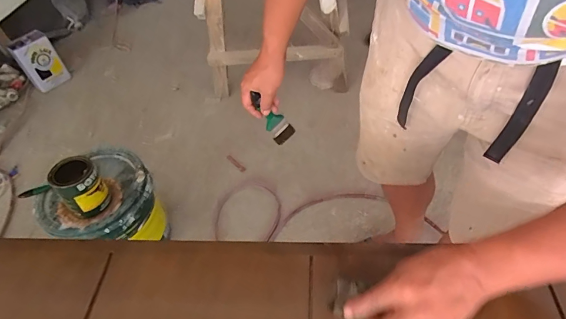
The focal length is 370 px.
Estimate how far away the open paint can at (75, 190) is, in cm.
97.1
